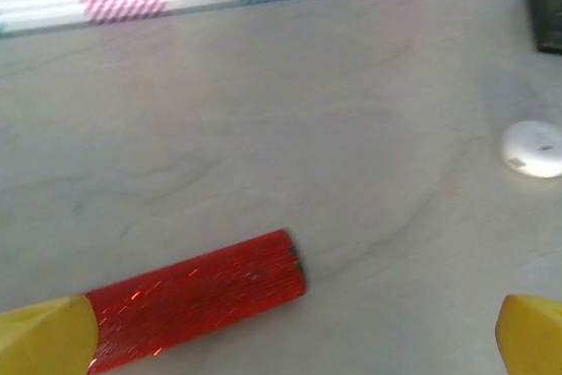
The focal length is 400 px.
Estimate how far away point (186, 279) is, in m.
0.20
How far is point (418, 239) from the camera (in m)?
0.26
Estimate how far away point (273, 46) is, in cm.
40.8
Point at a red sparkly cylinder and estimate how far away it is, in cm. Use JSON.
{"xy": [148, 313], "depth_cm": 18.8}
